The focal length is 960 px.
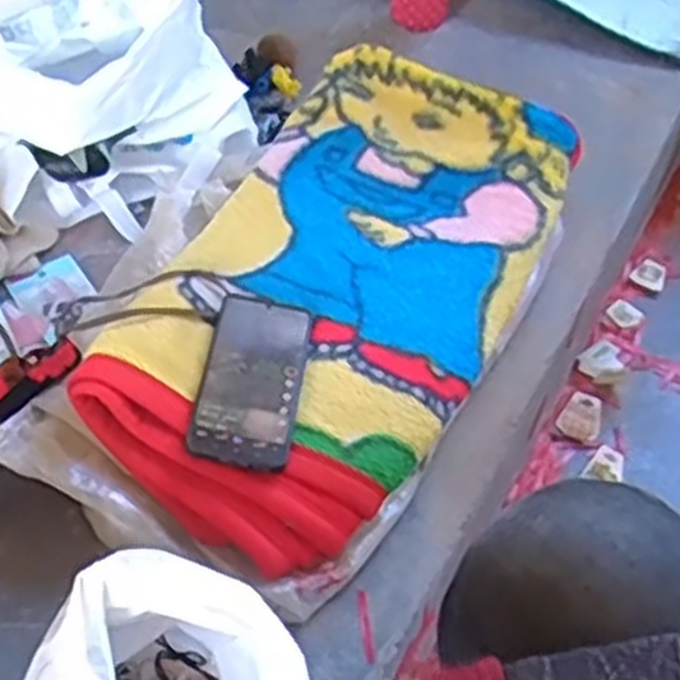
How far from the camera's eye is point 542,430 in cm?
112.6

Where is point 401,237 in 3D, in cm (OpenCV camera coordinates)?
(5.7, -9.6, 91.4)

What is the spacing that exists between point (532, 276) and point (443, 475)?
243mm

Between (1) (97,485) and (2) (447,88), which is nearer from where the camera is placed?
(1) (97,485)

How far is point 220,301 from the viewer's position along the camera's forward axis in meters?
0.829

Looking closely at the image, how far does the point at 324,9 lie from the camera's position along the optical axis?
55.99 inches

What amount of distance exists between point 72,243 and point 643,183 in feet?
2.249

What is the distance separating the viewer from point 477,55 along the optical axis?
4.549 ft

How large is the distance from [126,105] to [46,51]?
0.595ft

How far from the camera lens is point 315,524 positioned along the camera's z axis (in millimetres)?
719

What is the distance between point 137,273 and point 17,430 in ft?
0.656

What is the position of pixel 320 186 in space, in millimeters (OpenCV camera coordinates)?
(-19, -149, 945)

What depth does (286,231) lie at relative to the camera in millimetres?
905

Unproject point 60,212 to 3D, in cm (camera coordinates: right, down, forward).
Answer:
(-30.3, -13.8, 103.1)

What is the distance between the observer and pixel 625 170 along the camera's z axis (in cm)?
120.1

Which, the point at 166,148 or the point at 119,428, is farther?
the point at 166,148

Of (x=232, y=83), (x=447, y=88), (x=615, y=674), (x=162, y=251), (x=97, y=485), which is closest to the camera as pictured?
(x=615, y=674)

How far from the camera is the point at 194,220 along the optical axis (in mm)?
944

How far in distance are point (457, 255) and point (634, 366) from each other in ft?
1.355

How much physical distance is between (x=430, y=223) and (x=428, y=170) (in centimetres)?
6.1

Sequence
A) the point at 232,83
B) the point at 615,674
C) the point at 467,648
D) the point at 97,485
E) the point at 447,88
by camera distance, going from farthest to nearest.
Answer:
the point at 232,83
the point at 447,88
the point at 97,485
the point at 467,648
the point at 615,674

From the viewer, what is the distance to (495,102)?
0.989 meters

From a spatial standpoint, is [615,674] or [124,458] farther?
[124,458]
